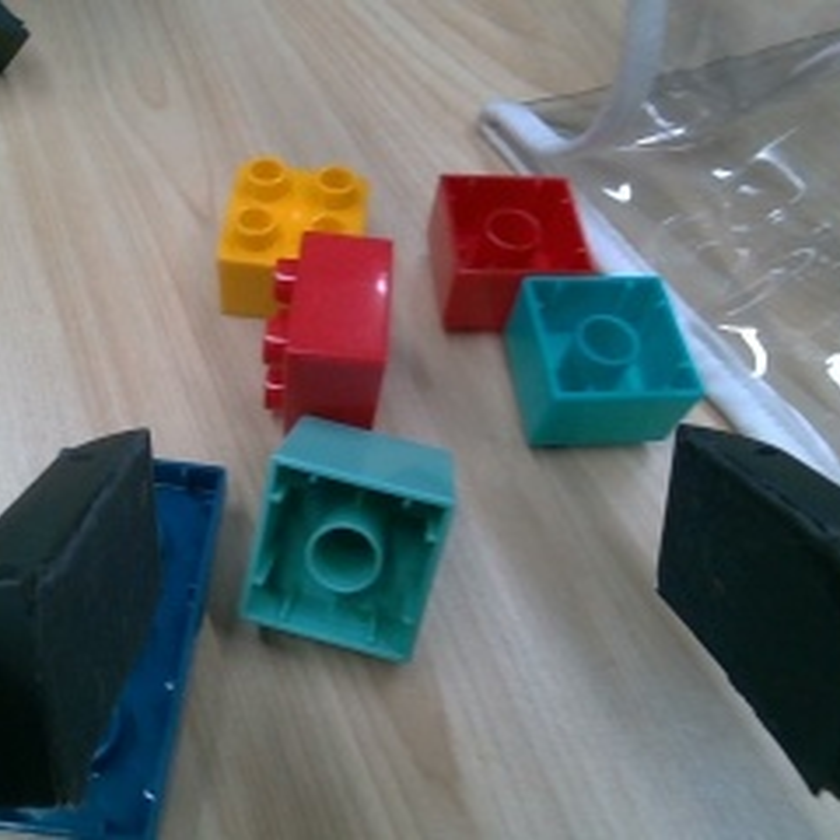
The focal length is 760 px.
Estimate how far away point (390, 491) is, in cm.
12.7
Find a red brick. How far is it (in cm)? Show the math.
Location: (334, 327)
Edge pixels: (321, 413), (334, 232)
Size in the image = sqrt((334 - 321)^2 + (413 - 232)^2) = 181 px
Actual size ≈ 3.7 cm
Depth = focal length * actual size / size in the image = 760 * 3.7 / 181 = 15.5 cm
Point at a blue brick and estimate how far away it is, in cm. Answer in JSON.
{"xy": [162, 698], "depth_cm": 12.6}
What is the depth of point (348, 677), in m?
0.140
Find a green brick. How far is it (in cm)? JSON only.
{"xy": [351, 537], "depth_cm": 13.9}
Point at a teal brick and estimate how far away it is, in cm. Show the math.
Location: (600, 358)
Edge pixels: (510, 365), (688, 356)
Size in the image = sqrt((688 - 510)^2 + (365 - 356)^2) = 178 px
Actual size ≈ 3.7 cm
Depth = focal length * actual size / size in the image = 760 * 3.7 / 178 = 15.8 cm
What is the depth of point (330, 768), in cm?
13.1
